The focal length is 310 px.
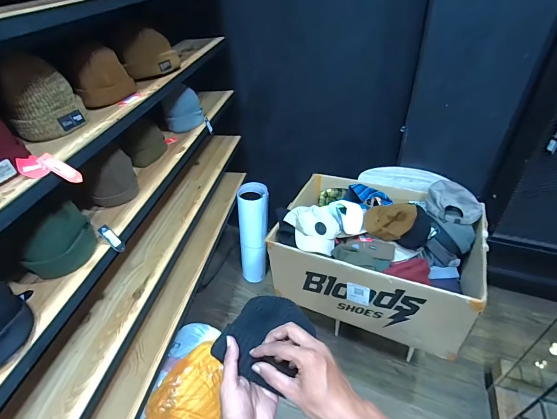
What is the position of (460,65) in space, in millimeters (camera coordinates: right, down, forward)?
(655, -516, 1119)

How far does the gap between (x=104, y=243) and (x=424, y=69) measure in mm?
1255

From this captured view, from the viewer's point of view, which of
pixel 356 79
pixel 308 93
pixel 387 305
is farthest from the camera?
pixel 308 93

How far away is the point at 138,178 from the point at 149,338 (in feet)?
1.701

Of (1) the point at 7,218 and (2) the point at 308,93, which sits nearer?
(1) the point at 7,218

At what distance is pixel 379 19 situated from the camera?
1.226 meters

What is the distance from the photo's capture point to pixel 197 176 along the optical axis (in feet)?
4.349

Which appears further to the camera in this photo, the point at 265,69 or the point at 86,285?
the point at 265,69

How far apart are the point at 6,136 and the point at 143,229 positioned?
57.3cm

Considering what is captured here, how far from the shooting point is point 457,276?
110.7 centimetres

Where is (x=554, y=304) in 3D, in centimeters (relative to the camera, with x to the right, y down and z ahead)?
(133.0, 45.6, 149.9)

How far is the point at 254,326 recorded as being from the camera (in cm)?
46.7

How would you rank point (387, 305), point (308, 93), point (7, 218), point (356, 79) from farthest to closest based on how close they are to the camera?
point (308, 93) → point (356, 79) → point (387, 305) → point (7, 218)

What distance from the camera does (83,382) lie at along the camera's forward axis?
0.712 metres

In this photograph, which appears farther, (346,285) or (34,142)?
(346,285)

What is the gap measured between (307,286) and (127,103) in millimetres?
844

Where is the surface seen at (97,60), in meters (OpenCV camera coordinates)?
(-0.421, -0.347, 0.724)

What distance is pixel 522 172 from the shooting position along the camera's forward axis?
1.328 meters

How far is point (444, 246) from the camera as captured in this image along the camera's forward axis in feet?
3.646

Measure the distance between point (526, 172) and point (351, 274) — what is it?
3.071ft

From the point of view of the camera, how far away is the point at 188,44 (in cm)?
122.6

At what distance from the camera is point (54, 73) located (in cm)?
63.9

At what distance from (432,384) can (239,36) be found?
1815mm
